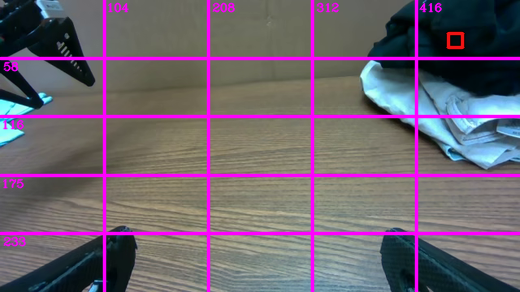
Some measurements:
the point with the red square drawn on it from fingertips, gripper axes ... 21.1 cm to the right, 5.7 cm up and 23.1 cm forward
